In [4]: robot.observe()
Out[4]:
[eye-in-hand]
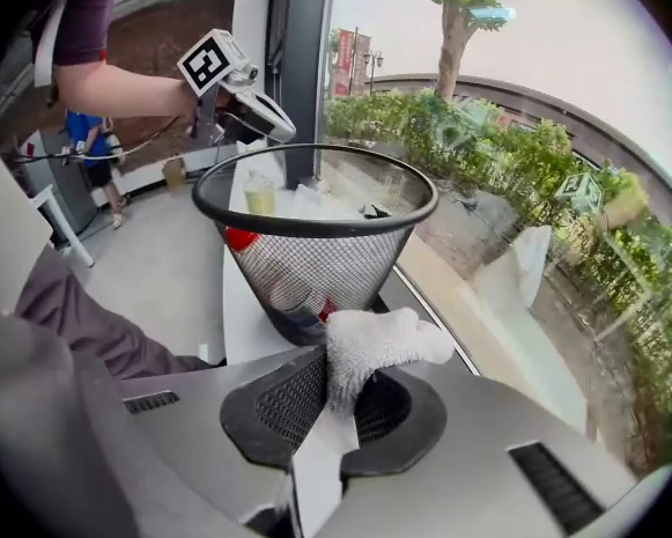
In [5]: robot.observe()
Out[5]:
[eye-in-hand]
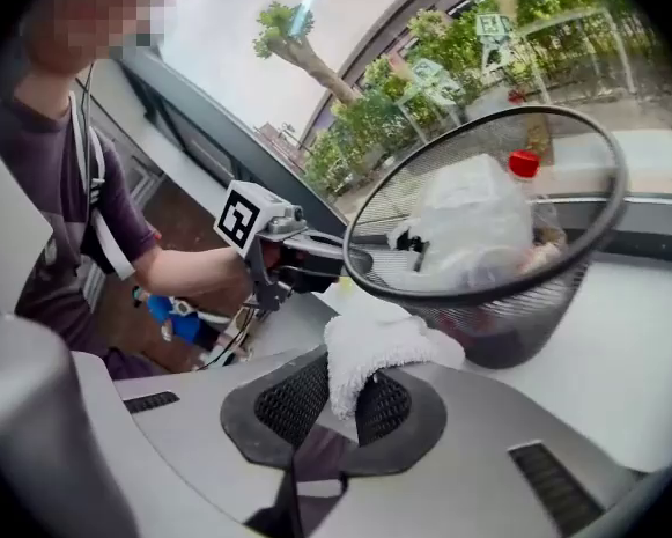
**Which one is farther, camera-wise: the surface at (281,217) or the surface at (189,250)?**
The surface at (189,250).

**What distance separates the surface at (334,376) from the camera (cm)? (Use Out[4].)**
9.2 centimeters.

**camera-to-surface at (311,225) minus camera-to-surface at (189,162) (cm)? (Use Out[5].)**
-31.8 centimeters.

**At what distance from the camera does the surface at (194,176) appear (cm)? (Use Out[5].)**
103.4 centimeters.

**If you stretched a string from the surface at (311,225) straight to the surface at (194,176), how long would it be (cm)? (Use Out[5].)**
120.8 centimeters.

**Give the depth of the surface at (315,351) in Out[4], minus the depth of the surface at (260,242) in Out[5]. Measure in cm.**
-8.0 centimeters.

